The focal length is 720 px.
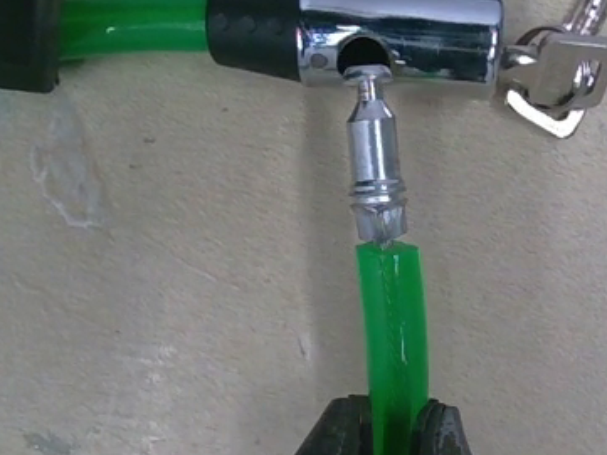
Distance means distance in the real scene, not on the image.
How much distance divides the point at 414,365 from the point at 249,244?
4.9 cm

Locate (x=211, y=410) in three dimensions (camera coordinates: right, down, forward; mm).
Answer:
(-21, 43, 172)

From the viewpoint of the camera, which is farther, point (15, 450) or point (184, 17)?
point (15, 450)

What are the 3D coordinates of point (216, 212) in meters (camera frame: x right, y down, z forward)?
(-0.019, -0.003, 0.170)

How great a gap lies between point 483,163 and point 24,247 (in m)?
0.105

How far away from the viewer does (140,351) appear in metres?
0.173

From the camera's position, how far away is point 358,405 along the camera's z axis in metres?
0.134

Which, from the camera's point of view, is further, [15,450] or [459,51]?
[15,450]

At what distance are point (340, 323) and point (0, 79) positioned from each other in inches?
3.35

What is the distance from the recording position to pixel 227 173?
16.9 centimetres

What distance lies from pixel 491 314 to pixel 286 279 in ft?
0.157

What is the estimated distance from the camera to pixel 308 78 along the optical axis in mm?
151

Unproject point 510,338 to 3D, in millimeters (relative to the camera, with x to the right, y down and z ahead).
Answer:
(48, 26, 162)

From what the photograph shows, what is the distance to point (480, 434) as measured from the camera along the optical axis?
163 mm

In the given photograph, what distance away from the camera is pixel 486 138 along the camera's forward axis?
0.529 feet

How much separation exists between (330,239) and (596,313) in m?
0.064

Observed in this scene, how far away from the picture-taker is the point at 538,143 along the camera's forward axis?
0.160 m

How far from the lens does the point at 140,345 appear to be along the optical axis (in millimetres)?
173

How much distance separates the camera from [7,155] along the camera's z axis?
0.176 m

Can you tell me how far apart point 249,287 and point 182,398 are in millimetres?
31
